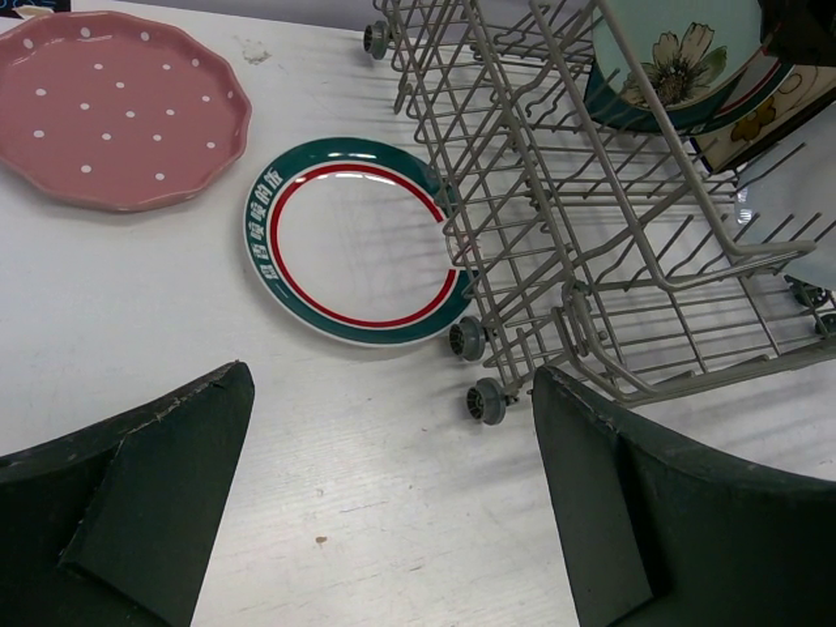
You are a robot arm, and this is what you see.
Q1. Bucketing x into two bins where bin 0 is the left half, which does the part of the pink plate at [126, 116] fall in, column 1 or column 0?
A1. column 0

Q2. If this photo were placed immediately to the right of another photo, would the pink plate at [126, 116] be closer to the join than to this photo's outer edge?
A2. yes

